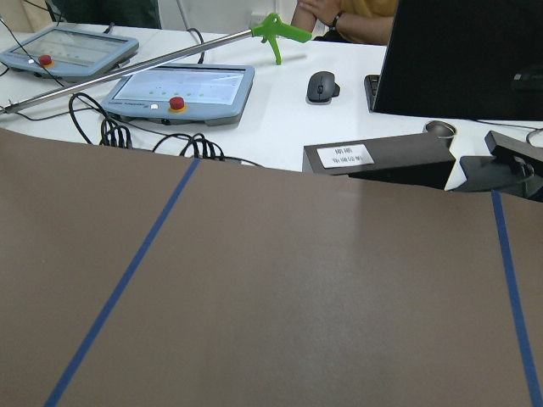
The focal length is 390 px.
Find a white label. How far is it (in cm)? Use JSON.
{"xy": [344, 155], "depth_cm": 60.7}
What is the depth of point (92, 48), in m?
0.998
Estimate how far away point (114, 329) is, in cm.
38.0
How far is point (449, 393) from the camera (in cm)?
33.6
